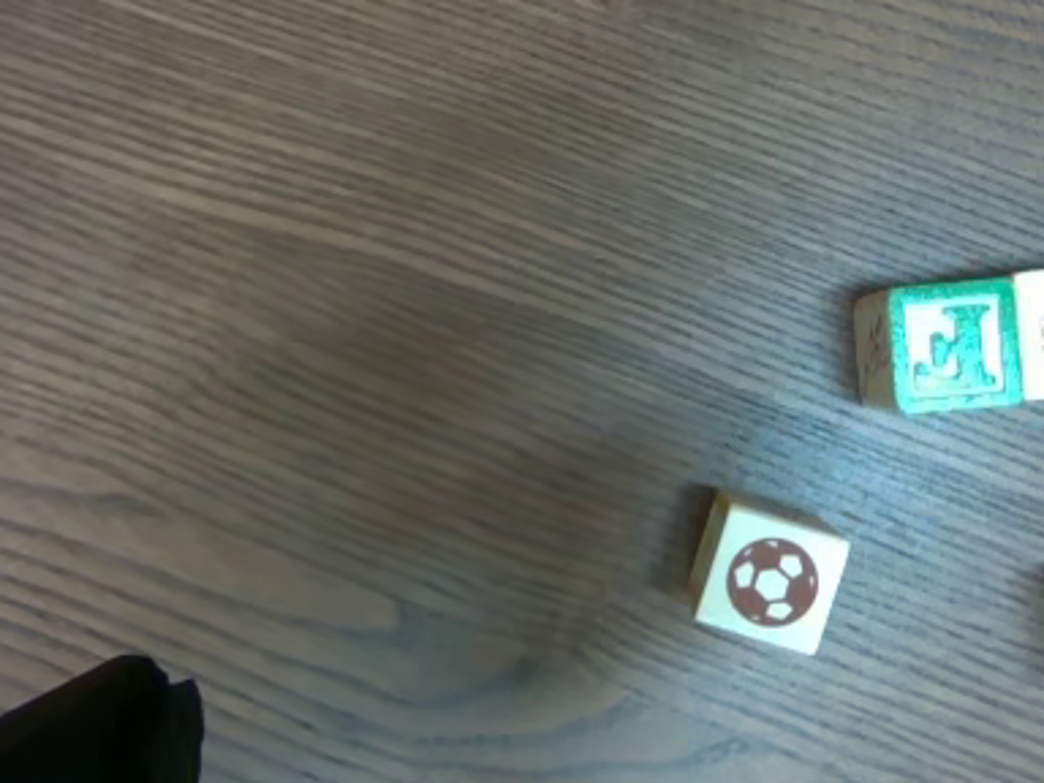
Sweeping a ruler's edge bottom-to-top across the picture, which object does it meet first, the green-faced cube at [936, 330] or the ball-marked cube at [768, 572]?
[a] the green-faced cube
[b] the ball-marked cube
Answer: b
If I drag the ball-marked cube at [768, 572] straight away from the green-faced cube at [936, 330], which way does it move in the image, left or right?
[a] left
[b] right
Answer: a
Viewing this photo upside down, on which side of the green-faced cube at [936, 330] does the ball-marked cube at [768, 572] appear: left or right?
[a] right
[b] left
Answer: a
